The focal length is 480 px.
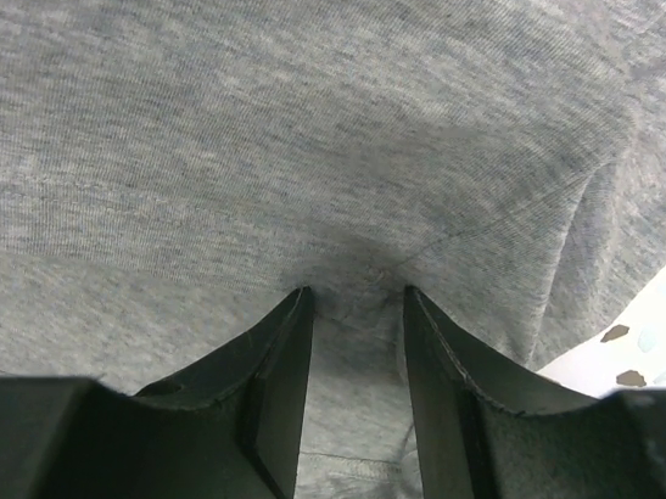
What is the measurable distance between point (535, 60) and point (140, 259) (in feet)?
0.385

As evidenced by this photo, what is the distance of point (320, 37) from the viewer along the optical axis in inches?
4.46

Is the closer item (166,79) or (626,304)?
(166,79)

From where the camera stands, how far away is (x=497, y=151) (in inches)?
5.01

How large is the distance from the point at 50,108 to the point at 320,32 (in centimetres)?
6.9

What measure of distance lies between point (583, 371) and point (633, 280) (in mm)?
40

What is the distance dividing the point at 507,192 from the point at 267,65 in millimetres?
73

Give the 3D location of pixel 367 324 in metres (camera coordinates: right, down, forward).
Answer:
(0.011, 0.024, 0.153)

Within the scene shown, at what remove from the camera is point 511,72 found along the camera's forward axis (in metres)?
0.117

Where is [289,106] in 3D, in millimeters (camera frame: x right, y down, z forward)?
(-11, -36, 119)

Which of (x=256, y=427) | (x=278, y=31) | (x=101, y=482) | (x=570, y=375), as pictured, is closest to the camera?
(x=101, y=482)

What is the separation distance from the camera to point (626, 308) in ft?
0.516

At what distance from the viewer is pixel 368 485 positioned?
0.632 ft

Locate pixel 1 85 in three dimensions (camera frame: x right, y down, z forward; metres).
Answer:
(-0.078, -0.039, 0.116)

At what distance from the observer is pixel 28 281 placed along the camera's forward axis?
0.462ft

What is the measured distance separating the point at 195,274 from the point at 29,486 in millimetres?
111

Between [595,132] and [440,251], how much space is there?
0.173 feet

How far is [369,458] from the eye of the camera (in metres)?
0.186

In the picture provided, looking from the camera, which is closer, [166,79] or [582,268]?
[166,79]

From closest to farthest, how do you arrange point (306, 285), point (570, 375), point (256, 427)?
point (256, 427) → point (306, 285) → point (570, 375)

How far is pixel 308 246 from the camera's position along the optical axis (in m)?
0.137

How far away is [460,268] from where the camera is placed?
14.3 centimetres
